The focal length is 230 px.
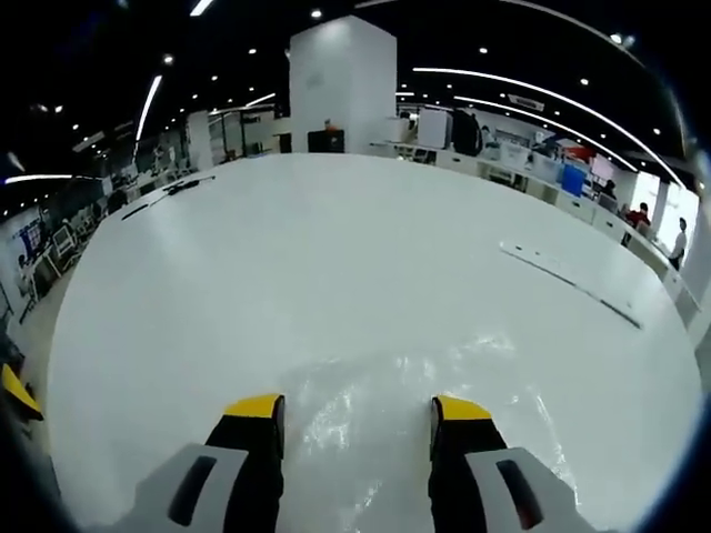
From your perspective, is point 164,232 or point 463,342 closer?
point 463,342

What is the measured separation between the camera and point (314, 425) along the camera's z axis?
0.364 feet

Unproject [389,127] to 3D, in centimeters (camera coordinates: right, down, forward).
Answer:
(32.9, -157.9, 203.8)

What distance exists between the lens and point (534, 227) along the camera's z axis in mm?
369

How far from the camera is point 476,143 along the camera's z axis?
1765mm

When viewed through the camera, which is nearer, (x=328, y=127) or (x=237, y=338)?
(x=237, y=338)

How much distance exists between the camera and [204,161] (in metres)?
4.478

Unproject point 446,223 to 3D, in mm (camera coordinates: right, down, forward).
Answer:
(137, -86, 337)

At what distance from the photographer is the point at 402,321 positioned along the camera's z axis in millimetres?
178

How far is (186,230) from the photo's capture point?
332mm

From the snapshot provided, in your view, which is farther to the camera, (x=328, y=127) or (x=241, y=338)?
(x=328, y=127)

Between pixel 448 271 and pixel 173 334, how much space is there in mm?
274

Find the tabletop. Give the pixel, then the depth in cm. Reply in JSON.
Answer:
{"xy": [333, 244], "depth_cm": 27.4}

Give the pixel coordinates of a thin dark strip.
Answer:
(572, 283)

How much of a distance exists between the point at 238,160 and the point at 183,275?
136.2 cm

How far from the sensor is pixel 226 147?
4.591 m

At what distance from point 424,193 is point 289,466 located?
50.8cm

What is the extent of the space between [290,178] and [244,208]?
248mm

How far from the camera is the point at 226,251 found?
0.265 metres
